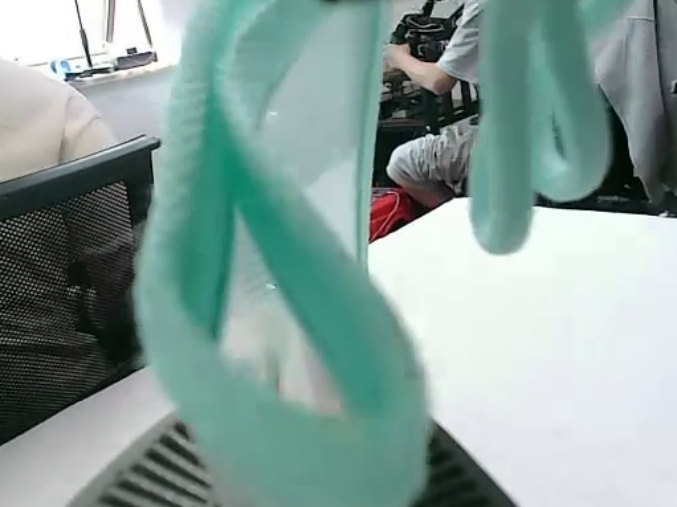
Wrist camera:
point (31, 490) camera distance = 39.7 cm
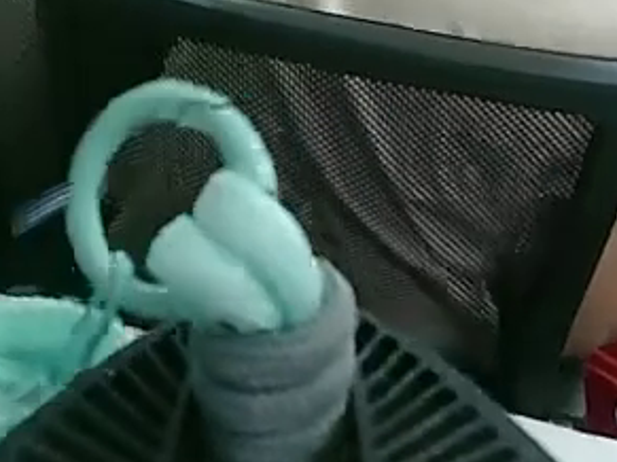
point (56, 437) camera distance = 10.2 cm
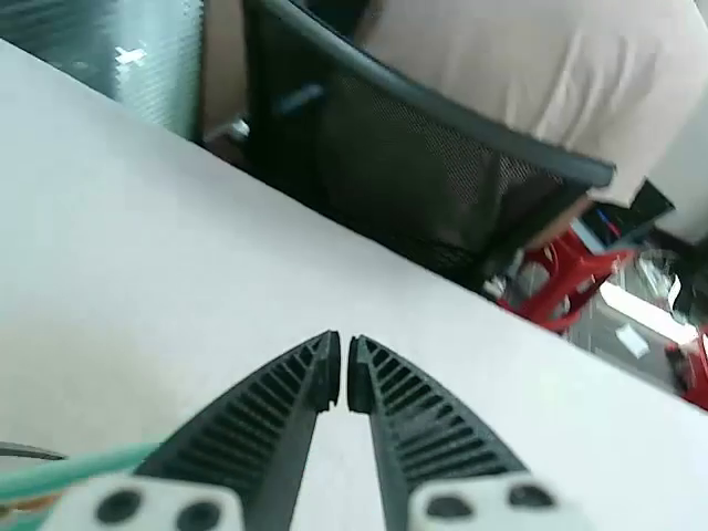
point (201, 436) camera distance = 9.3 cm
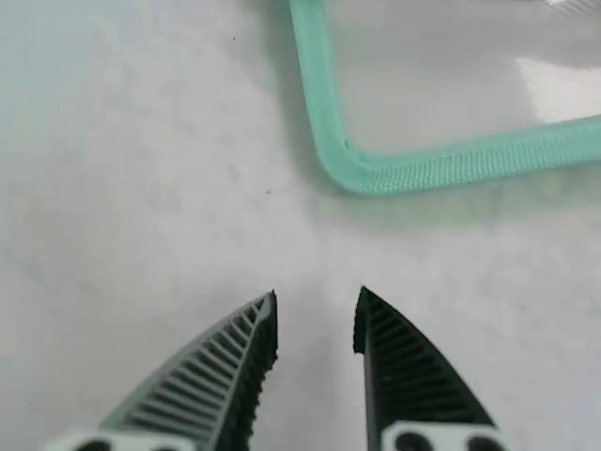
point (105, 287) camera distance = 19.1 cm
